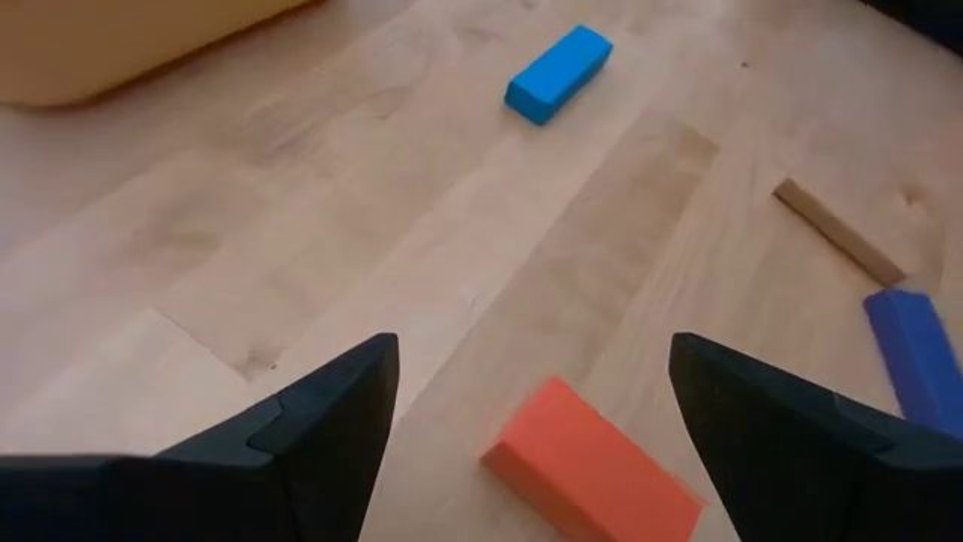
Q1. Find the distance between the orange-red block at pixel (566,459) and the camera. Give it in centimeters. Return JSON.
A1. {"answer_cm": 14.5}

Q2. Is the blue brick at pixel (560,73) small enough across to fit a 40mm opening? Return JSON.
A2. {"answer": true}

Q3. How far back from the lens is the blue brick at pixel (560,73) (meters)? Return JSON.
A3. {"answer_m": 0.255}

